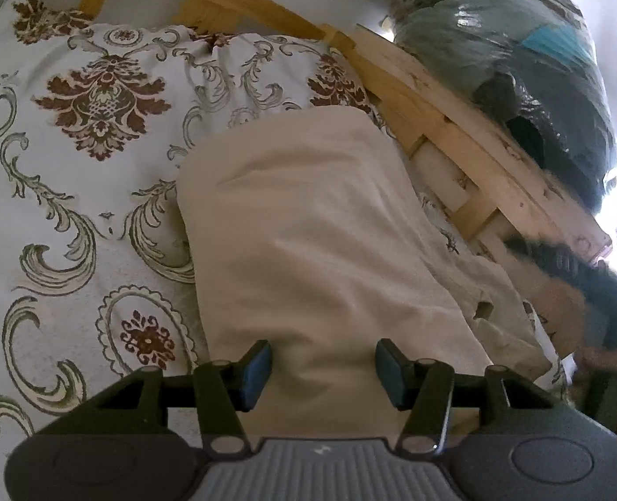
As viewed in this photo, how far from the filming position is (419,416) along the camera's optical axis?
6.6 cm

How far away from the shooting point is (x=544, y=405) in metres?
0.06

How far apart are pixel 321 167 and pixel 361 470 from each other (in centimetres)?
17.9

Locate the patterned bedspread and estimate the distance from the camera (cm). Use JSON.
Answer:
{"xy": [79, 177], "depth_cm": 23.0}

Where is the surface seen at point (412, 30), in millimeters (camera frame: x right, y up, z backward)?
(192, 429, -503)

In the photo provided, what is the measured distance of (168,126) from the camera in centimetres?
33.0

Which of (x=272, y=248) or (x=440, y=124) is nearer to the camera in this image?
(x=272, y=248)

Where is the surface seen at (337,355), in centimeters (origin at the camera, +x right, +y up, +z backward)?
(1.3, -4.9, -14.6)

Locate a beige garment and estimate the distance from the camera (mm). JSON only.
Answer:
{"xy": [315, 239], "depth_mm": 173}

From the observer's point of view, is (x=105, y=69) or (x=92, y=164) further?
(x=105, y=69)

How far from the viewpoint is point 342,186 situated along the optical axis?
0.19 meters

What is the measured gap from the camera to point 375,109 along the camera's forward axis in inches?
23.21

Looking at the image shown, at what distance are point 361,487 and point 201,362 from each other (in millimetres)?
171

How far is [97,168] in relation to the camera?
248mm

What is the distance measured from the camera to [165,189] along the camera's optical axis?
282 millimetres

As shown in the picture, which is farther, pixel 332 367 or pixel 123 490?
pixel 332 367

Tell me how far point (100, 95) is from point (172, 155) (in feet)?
0.39

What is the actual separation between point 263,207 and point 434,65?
1.707 ft

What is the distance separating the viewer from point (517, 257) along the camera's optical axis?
46.7cm
